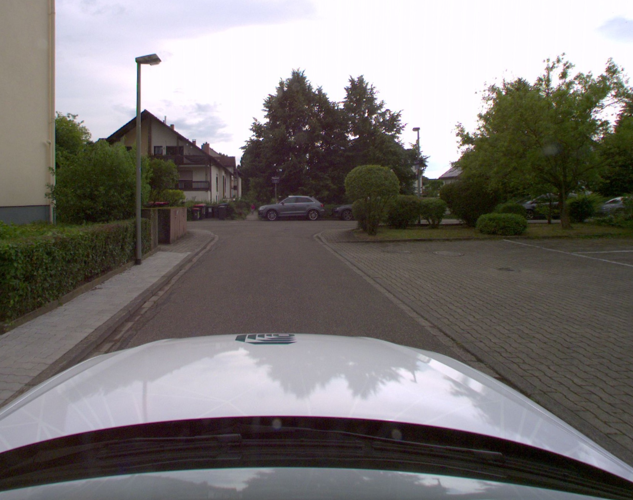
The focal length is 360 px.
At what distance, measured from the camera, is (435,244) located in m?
12.3

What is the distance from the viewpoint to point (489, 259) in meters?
10.00

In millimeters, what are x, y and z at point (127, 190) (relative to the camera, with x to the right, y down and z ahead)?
(-4426, -1318, 7788)

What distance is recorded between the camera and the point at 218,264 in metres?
8.25

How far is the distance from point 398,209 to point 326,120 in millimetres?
12957

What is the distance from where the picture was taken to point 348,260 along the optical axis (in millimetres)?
9060

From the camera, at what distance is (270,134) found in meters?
25.1

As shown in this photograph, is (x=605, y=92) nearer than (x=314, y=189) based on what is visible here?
Yes

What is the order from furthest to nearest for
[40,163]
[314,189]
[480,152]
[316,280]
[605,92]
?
1. [314,189]
2. [480,152]
3. [605,92]
4. [40,163]
5. [316,280]

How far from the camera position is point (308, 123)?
25.3 m

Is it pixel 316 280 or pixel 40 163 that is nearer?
pixel 316 280

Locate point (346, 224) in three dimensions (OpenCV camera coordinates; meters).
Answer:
(1.54, -1.44, 20.35)

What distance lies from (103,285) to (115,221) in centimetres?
225

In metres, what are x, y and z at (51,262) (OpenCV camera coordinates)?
(-3.45, 0.20, 4.33)

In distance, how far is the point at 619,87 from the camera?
1214 cm

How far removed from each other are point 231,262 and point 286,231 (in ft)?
25.4

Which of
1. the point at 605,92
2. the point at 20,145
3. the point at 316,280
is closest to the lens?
the point at 316,280

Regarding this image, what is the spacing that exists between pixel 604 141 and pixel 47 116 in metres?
17.4

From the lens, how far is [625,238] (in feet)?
44.0

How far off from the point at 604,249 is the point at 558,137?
3.89 meters

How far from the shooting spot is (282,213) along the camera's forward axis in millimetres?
22704

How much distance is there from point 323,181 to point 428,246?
1559 cm

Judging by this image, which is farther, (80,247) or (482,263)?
(482,263)
